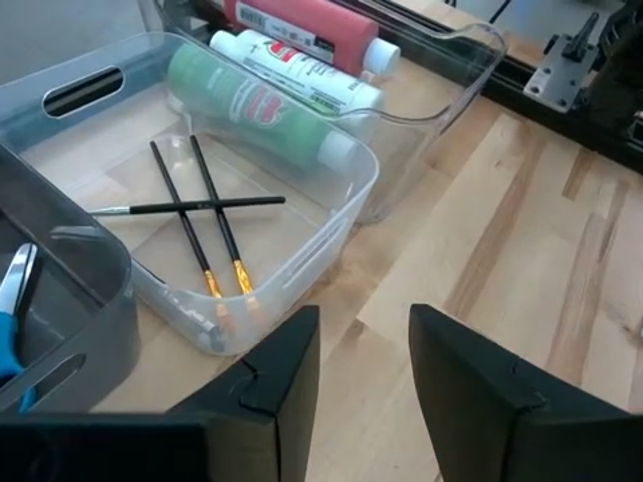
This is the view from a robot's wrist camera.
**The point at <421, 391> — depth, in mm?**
Approximately 96 millimeters

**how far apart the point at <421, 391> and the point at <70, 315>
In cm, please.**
Approximately 23.4 centimeters

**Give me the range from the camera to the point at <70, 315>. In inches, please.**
Approximately 10.1 inches

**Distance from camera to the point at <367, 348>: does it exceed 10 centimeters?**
Yes

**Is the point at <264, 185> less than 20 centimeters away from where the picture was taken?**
No

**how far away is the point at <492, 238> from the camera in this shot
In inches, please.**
Approximately 13.7 inches

